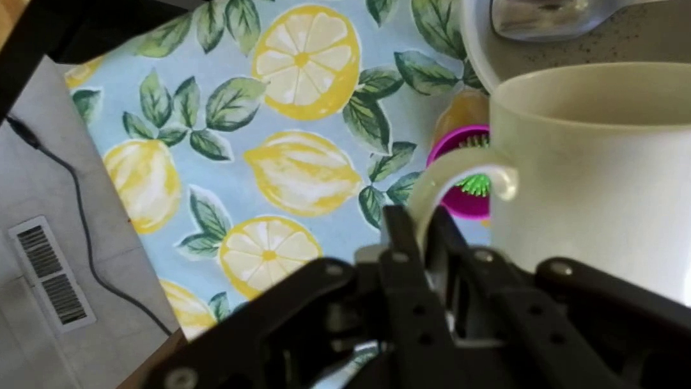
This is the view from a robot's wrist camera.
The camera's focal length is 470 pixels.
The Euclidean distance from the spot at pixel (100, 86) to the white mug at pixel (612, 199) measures 35 cm.
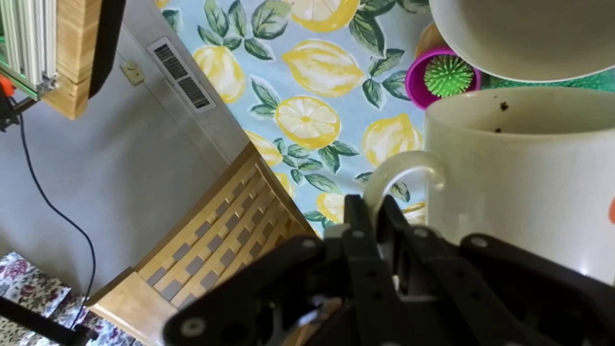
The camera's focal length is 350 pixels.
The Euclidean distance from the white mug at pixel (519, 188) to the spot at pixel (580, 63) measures 15 cm.
